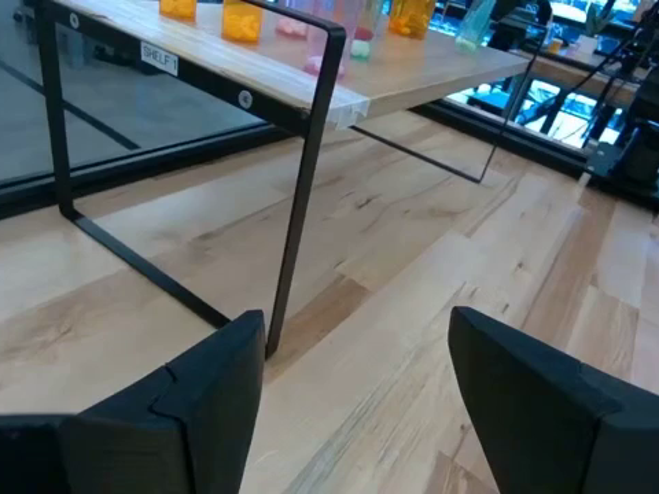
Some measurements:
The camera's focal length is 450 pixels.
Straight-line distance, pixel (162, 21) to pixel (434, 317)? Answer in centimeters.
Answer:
Approx. 25.9 centimeters
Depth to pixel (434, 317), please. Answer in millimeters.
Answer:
Approx. 325 millimeters
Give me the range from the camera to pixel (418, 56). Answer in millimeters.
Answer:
Approx. 340 millimeters
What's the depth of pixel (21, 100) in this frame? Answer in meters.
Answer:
Approx. 2.289 meters
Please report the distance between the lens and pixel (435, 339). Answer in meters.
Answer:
Approx. 0.306 meters
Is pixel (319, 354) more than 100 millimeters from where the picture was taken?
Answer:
Yes
